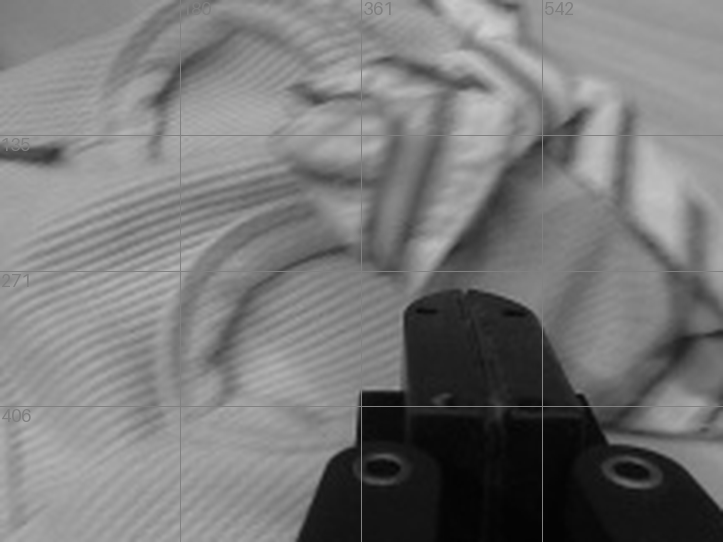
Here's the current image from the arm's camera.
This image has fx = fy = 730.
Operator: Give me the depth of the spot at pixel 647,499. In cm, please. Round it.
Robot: 6
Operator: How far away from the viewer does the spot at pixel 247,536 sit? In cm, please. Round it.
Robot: 10
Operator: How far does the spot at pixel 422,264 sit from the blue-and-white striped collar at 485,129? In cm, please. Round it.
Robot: 2
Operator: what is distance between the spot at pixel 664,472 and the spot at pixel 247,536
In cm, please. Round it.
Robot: 6
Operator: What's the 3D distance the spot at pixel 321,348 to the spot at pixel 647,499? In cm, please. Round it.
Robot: 7
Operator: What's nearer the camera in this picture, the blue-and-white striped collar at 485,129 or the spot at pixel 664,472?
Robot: spot at pixel 664,472
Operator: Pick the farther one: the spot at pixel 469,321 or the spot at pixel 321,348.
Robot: spot at pixel 321,348
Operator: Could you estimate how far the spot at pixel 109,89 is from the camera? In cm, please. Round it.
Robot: 19
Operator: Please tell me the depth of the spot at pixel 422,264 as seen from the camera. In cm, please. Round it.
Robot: 10
